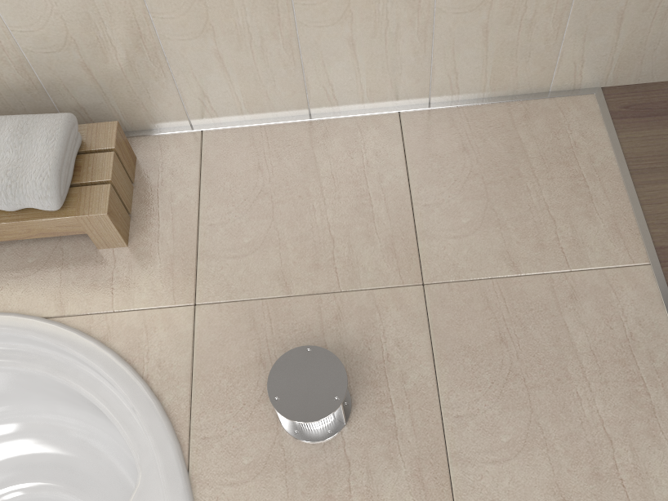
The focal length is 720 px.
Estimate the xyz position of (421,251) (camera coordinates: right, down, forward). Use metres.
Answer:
(0.20, 0.00, 1.61)

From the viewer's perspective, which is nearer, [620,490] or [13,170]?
[620,490]

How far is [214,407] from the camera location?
1.46m

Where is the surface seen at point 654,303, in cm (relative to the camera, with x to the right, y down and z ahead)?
(67, 11, 151)

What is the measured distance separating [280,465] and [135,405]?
0.32 m

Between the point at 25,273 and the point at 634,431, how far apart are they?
1.34 meters

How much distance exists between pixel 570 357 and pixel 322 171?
707 mm

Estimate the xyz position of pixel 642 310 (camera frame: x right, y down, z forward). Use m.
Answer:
(0.64, 0.13, 1.50)

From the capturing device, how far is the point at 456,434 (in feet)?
4.59

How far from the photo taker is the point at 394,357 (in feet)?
4.88

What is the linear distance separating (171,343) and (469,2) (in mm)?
969

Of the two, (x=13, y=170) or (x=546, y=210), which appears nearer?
(x=13, y=170)

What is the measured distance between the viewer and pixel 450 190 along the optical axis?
5.53 feet

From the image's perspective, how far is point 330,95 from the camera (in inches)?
70.0

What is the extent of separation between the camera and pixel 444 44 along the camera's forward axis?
1653 millimetres

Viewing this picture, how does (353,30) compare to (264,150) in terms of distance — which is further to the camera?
(264,150)

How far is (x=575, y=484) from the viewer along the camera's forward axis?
4.39 feet

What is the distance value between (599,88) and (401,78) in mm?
508

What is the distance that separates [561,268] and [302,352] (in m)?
0.61

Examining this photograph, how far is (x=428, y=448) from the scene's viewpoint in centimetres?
139

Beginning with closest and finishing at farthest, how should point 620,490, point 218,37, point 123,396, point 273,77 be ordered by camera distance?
point 620,490 → point 123,396 → point 218,37 → point 273,77

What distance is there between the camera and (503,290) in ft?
5.08

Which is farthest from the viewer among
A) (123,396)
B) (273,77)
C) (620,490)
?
(273,77)
